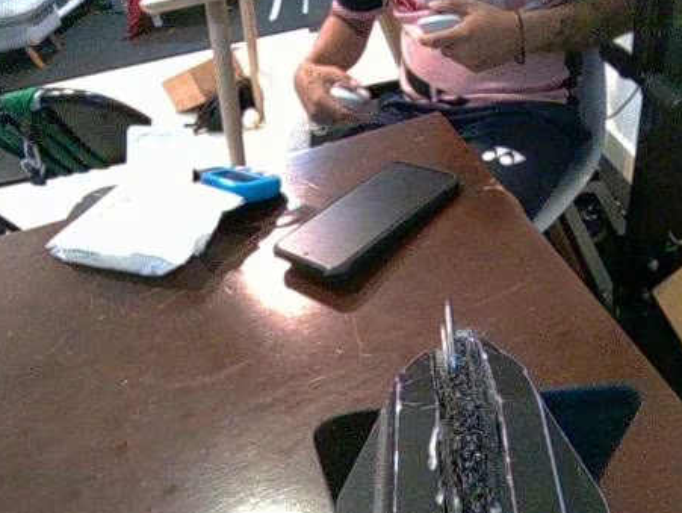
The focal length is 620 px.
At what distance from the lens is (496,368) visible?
8.4 centimetres

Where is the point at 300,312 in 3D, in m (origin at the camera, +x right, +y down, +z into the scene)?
(-0.027, 0.038, 0.410)

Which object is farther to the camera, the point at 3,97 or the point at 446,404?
the point at 3,97

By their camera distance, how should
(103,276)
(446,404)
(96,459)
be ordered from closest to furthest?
1. (446,404)
2. (96,459)
3. (103,276)

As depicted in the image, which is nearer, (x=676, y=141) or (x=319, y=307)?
(x=319, y=307)

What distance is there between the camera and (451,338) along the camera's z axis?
0.300 feet

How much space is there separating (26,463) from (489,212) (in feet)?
1.136

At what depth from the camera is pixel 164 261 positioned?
0.460 meters

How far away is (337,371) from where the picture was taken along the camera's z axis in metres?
0.360

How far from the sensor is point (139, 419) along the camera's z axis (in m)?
0.363

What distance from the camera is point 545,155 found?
84.2 centimetres

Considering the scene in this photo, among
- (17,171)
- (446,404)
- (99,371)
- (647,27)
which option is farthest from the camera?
(17,171)

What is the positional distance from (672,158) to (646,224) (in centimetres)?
11.0

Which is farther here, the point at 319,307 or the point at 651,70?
the point at 651,70

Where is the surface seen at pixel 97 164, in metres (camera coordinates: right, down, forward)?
(-0.359, -0.135, 0.931)

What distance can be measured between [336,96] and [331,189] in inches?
17.72

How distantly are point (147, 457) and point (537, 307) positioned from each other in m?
0.245

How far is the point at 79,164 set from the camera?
3.039 feet

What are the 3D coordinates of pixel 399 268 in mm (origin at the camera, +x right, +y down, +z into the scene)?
(42, 9, 426)

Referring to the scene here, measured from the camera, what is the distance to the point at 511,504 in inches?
2.43

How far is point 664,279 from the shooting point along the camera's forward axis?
2.992 ft

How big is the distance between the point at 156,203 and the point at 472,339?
0.452 m

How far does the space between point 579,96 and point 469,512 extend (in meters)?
0.945
